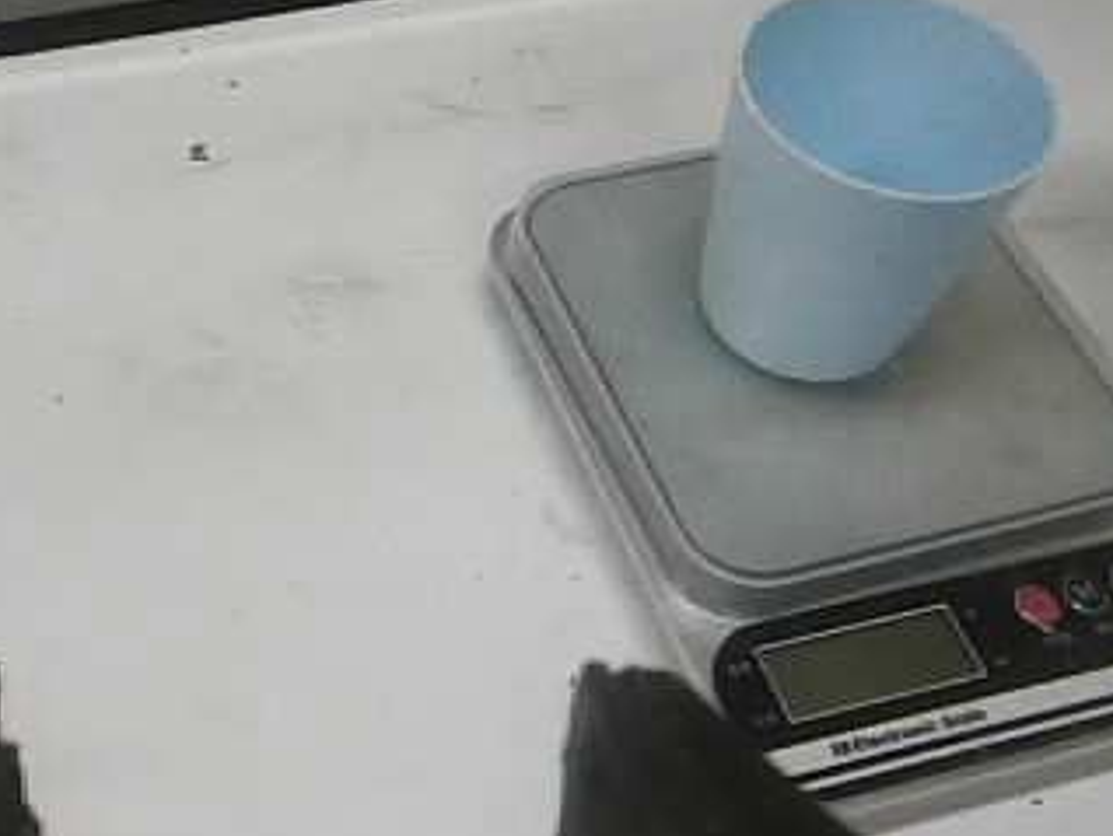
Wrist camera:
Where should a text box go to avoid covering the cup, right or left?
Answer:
Left.
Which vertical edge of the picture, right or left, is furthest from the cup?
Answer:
Left.
